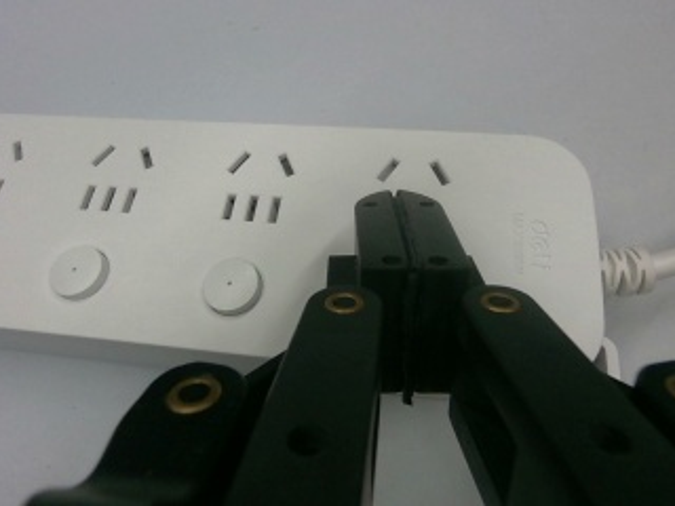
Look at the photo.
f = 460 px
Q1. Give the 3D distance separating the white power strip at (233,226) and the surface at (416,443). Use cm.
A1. The distance of the white power strip at (233,226) from the surface at (416,443) is about 7.7 cm.

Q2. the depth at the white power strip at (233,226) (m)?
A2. From where the picture was taken, the white power strip at (233,226) is about 0.125 m away.

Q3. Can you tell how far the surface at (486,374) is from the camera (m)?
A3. The depth of the surface at (486,374) is 0.068 m.

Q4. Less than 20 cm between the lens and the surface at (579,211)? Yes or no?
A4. Yes.

